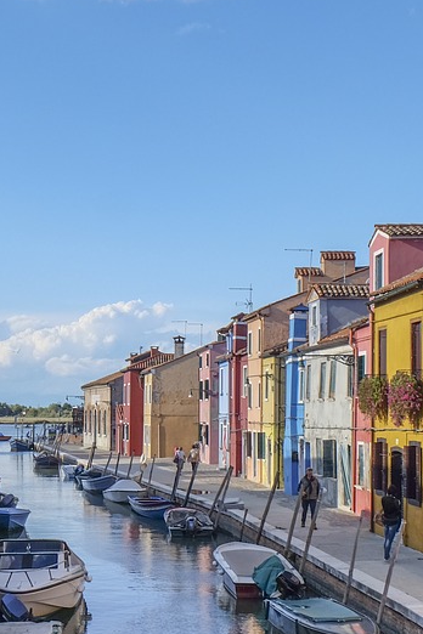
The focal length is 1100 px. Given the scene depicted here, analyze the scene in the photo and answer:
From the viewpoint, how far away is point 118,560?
34507mm

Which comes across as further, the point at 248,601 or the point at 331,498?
the point at 331,498

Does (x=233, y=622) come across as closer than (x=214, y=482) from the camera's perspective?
Yes

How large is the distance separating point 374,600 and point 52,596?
6.61m

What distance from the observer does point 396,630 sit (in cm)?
2020

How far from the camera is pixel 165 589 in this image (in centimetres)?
2893

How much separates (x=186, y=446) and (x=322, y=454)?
3498 cm

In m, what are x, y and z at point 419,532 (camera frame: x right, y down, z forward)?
(5.30, 5.49, 27.67)

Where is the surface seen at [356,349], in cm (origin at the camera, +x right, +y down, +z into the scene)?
(461, 105, 3503)

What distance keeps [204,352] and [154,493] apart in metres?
20.7

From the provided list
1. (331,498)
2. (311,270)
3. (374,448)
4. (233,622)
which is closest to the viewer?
(233,622)

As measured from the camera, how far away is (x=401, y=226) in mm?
32448

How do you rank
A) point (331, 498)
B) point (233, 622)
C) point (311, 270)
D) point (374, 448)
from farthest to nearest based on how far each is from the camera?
point (311, 270) > point (331, 498) > point (374, 448) > point (233, 622)

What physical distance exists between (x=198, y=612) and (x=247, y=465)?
105 ft

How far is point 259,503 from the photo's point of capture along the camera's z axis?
42.5m

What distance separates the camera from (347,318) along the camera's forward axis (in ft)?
140

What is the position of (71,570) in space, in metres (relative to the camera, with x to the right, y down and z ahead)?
(-3.06, 5.52, 23.59)

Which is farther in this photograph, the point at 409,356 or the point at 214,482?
the point at 214,482

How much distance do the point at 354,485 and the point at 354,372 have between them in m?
3.84

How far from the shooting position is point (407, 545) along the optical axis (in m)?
28.8

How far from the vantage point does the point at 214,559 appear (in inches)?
1242

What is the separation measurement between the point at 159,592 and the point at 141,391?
48415 mm

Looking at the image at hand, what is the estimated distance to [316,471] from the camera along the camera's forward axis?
4120 cm
